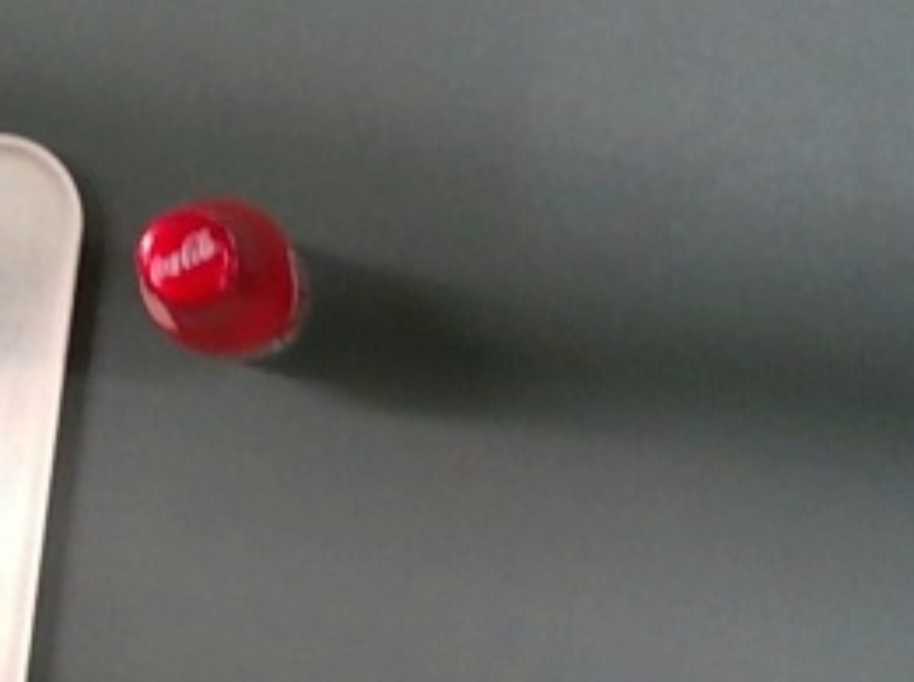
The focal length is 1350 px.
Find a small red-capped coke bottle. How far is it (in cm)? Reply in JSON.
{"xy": [215, 260], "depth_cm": 39.8}
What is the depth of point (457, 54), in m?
0.540
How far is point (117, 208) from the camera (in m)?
0.550
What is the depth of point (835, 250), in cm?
53.5
